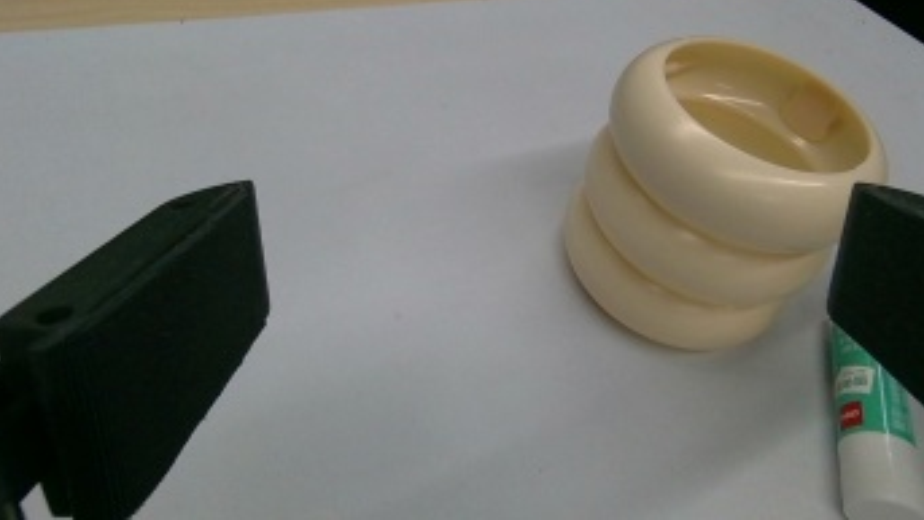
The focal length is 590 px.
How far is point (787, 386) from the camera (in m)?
0.25
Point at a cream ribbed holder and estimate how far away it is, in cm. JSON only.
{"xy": [744, 176], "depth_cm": 18.5}
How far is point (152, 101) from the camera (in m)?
0.29
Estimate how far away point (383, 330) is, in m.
0.23
